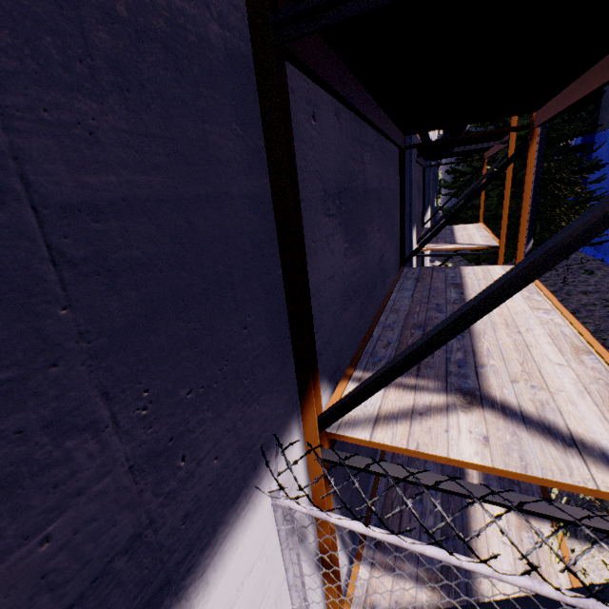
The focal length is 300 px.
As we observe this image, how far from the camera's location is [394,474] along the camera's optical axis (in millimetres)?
1672

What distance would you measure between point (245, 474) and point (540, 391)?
1946mm

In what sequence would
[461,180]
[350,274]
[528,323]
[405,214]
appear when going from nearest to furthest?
[350,274]
[528,323]
[405,214]
[461,180]

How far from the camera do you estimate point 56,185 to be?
652 millimetres

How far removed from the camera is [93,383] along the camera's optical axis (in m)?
0.74

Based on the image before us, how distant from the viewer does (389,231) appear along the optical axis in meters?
4.71

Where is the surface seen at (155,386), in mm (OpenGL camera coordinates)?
(-439, -243, -897)

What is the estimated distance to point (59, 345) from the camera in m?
0.67

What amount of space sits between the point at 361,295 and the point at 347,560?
2654 millimetres

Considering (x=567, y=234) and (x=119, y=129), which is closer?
(x=119, y=129)

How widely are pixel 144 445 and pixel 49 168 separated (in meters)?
0.73

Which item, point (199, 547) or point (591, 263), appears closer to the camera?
point (199, 547)

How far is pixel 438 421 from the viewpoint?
6.09 feet

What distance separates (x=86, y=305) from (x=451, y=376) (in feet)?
7.56

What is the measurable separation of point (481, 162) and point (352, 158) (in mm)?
16575

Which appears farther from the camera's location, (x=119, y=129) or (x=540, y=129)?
(x=540, y=129)

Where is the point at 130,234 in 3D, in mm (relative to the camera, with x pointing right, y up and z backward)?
(-462, 186, -810)

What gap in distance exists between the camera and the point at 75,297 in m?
0.69

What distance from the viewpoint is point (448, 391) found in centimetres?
211

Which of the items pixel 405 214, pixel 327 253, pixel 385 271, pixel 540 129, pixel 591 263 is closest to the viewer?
pixel 327 253

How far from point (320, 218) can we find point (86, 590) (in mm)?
1932

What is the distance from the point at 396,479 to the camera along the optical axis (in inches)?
65.4

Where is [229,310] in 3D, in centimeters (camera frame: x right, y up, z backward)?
(-29, -2, -120)
